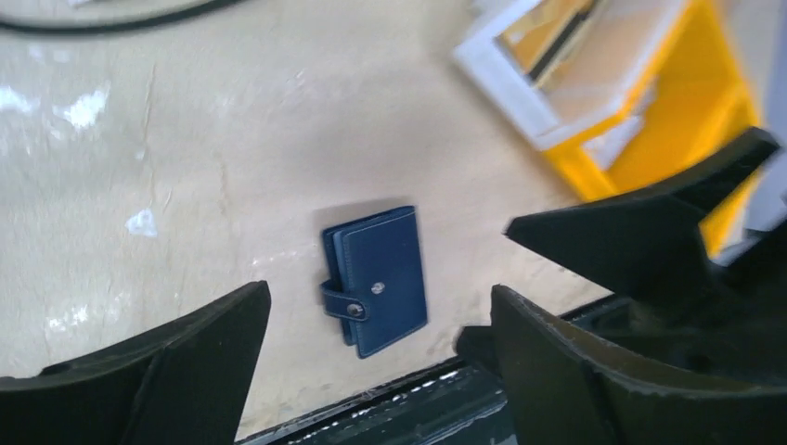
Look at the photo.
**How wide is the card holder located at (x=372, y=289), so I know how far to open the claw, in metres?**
0.08 m

